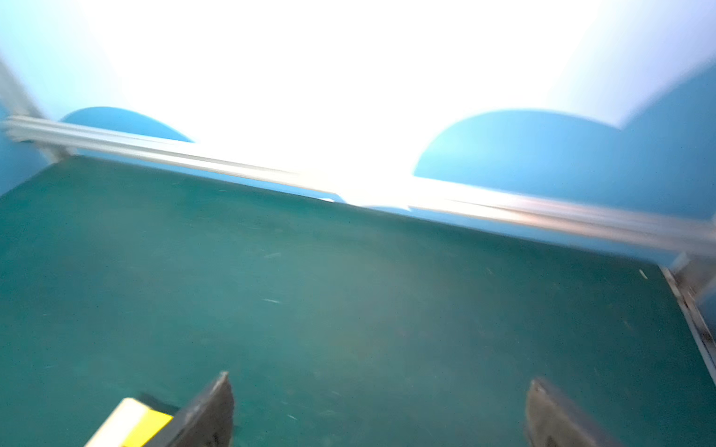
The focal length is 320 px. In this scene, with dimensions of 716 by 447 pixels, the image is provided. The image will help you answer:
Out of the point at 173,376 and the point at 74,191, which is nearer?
the point at 173,376

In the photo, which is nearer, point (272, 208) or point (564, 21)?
point (564, 21)

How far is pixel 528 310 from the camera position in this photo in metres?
0.402

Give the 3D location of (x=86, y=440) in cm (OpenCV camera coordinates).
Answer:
(-27.8, 20.8, 33.4)

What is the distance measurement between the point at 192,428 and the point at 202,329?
38.6 centimetres

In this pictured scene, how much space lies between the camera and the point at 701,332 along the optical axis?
37.9 cm

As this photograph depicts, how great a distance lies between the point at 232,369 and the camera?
0.373 meters

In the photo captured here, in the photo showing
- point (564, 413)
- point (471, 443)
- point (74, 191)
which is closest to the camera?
point (564, 413)

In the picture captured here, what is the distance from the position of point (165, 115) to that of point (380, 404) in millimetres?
559

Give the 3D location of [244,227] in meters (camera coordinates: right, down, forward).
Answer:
(-0.191, 0.007, 0.544)

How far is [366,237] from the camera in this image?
0.511 metres

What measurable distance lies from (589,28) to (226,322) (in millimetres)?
513

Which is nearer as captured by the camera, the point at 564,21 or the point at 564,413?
the point at 564,413

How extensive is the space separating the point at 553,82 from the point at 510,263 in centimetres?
23.2

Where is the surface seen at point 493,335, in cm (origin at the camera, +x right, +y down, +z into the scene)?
(17.0, 12.9, 38.3)

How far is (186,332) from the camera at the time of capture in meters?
0.411

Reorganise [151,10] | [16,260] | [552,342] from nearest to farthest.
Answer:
[552,342], [151,10], [16,260]

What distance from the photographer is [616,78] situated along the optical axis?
0.323 metres

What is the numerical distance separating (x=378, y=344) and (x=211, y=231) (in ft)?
1.110

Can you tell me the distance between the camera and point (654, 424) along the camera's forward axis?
305 mm

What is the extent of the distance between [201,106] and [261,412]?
1.455ft

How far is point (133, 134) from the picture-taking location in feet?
2.035

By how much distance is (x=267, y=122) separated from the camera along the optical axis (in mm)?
510
